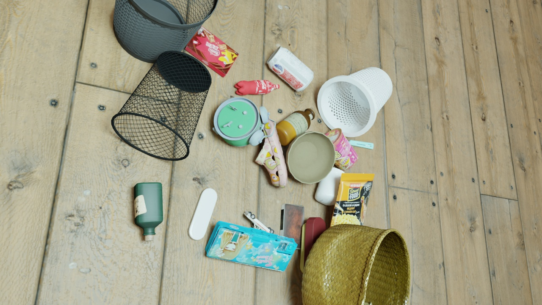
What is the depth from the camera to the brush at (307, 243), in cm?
108.8
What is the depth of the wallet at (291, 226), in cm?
110.0
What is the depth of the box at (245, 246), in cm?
99.6
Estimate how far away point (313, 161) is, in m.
1.097
